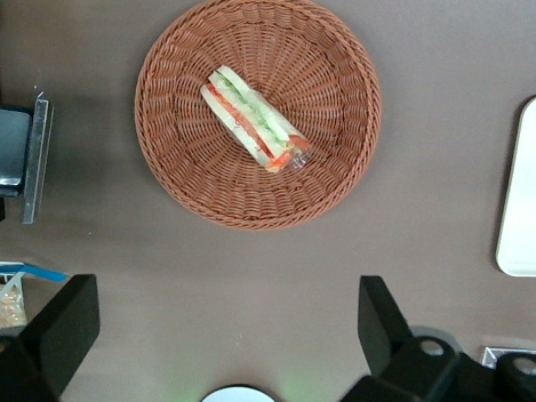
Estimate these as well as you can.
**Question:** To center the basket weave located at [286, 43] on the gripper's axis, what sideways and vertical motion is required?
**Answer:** right 1.6 in, up 4.2 in

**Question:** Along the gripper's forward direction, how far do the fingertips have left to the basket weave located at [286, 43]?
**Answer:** 15.9 in

